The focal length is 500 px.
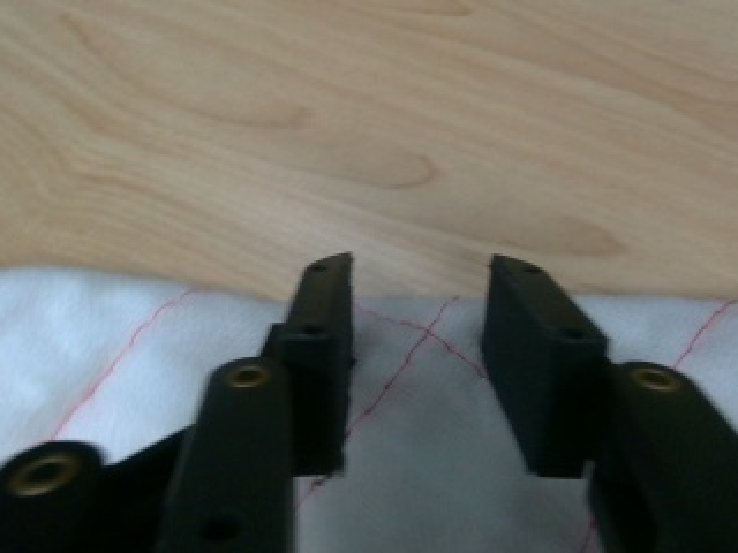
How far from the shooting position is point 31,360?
0.119 m

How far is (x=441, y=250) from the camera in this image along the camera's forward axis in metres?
0.127

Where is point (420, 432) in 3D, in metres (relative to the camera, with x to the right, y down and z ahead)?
(0.011, 0.034, 0.109)

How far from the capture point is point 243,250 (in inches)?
5.09

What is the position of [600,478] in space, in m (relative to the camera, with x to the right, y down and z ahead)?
(0.033, 0.029, 0.071)

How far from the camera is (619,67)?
0.150 meters

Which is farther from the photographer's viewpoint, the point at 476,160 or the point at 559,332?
the point at 476,160

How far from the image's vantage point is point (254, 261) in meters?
0.128

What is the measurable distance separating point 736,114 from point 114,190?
17.7cm

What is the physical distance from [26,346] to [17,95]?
8.5 centimetres

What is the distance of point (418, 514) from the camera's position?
10.3 cm

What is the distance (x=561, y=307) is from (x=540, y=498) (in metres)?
0.046

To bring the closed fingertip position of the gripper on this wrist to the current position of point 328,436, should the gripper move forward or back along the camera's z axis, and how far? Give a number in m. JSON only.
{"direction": "back", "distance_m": 0.035}

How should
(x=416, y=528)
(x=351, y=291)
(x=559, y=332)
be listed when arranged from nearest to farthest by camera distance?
(x=559, y=332)
(x=416, y=528)
(x=351, y=291)

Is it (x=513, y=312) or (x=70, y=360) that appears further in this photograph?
(x=70, y=360)

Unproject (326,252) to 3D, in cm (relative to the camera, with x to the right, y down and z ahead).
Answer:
(-1.1, -0.6, 12.8)

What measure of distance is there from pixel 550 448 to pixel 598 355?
1.6 centimetres

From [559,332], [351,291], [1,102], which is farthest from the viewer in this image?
[1,102]

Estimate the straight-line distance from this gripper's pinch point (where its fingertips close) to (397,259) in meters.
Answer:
0.019

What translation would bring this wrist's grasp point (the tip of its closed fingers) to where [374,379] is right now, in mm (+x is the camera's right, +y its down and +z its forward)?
(-8, 15, 2)

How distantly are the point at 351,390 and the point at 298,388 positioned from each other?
0.040m

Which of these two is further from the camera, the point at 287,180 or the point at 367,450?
the point at 287,180

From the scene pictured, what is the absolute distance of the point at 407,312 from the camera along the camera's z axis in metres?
0.121

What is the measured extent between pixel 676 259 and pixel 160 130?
0.145 metres

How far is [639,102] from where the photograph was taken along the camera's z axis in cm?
14.4

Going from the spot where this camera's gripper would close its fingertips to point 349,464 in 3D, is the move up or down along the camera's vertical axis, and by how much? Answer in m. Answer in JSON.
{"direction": "down", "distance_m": 0.032}

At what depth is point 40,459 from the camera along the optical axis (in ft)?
0.192
